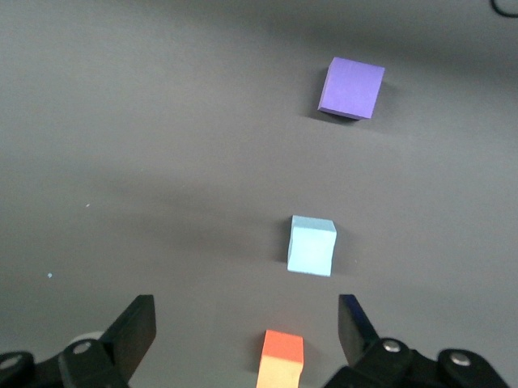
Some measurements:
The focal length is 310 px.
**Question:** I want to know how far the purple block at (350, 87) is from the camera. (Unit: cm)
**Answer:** 37.2 cm

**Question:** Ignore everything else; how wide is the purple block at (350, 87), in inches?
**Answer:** 2.5 in

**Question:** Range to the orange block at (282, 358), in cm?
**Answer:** 45.3 cm

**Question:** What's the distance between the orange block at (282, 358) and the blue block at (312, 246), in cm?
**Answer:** 18.3 cm

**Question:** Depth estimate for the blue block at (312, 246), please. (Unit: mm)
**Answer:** 401 mm

